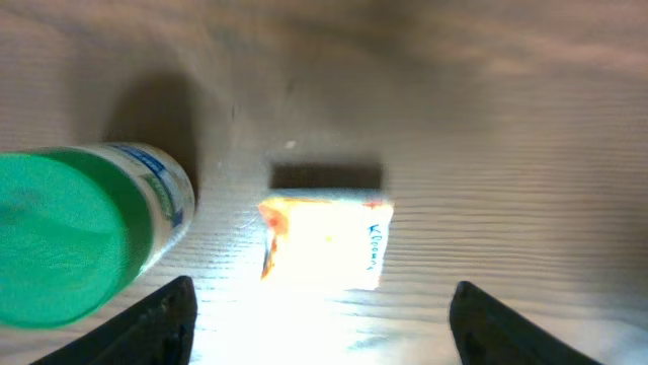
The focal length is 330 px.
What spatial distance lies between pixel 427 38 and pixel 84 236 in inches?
7.67

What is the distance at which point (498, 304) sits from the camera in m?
0.08

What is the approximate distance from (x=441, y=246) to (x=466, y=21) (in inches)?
5.49

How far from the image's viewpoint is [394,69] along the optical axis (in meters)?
0.20

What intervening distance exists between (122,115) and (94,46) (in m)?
0.04

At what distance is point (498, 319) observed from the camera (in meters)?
0.07

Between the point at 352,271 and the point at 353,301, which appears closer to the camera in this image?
the point at 352,271

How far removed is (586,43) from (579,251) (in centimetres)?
13.7

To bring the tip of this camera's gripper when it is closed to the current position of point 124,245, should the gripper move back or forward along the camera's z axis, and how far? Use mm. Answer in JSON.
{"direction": "forward", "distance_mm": 22}

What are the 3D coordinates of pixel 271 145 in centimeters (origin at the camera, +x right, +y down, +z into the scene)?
(-3.3, -2.2, 19.7)

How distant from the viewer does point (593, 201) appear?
22.0 centimetres

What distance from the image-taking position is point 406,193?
0.684 feet

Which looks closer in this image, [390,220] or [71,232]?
[71,232]

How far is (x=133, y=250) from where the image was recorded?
0.401 ft

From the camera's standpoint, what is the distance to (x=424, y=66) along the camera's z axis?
19.6 centimetres

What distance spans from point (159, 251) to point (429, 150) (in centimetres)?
16.0

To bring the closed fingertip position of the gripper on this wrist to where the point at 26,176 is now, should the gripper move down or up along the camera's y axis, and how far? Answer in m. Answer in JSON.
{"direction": "up", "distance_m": 0.036}

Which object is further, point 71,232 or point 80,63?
point 80,63

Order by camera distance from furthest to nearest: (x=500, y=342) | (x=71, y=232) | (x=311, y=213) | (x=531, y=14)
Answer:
(x=531, y=14) → (x=311, y=213) → (x=71, y=232) → (x=500, y=342)

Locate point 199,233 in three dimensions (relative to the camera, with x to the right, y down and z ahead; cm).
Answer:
(-7.8, 3.1, 20.2)

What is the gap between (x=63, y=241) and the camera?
0.12 m

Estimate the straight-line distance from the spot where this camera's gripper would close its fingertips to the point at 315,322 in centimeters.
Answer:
13.7

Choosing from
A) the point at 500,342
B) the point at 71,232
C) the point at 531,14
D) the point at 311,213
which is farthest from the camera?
the point at 531,14

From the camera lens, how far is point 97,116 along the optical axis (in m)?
0.19

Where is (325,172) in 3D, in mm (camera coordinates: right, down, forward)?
(-1, -6, 202)

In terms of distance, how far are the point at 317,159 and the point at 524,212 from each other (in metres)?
0.14

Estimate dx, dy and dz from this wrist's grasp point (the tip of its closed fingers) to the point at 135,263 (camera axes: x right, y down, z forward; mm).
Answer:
(-73, -3, 30)
